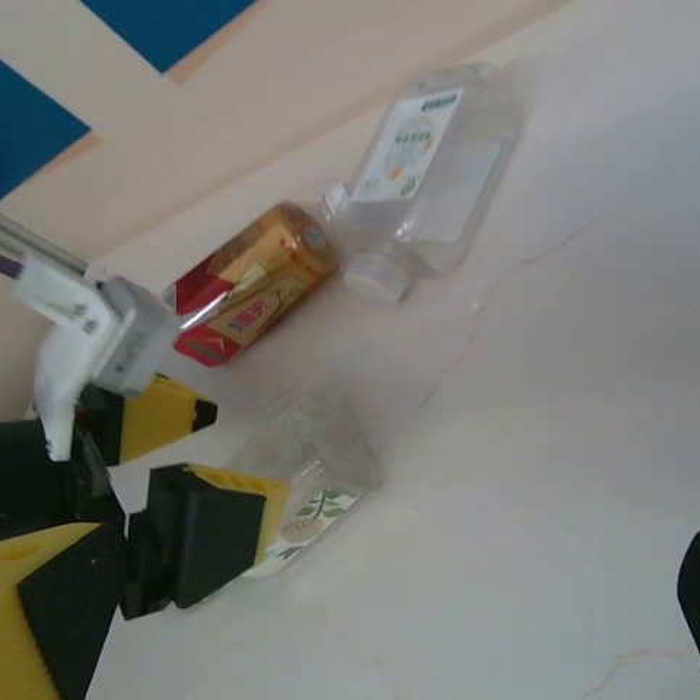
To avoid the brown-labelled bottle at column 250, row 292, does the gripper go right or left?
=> Right.
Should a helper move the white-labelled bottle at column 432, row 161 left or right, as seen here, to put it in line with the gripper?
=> Left.
